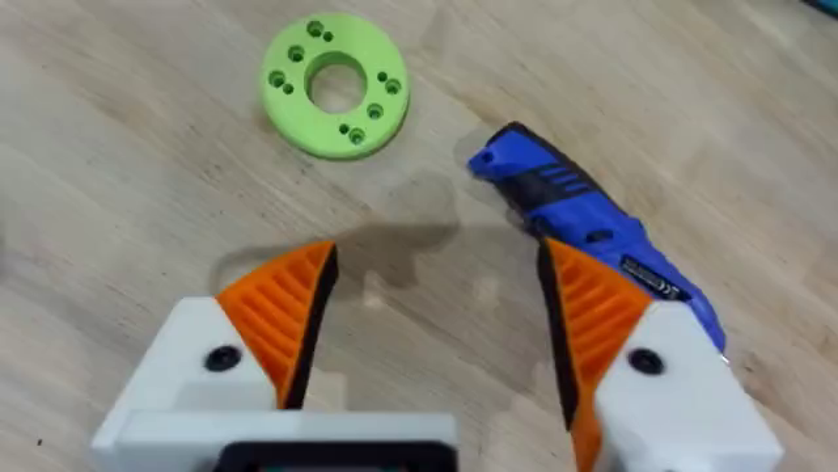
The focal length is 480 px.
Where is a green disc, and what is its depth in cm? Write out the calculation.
Pixel: (333, 38)
Edge pixels: (261, 86), (409, 86)
Size in the image = 409 - 261 = 148 px
Actual size ~ 8.8 cm
Distance from the camera = focal length * actual size / size in the image = 480 * 8.8 / 148 = 28.5 cm
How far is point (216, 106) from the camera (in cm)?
29.8
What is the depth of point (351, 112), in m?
0.289
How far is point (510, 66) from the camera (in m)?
0.325
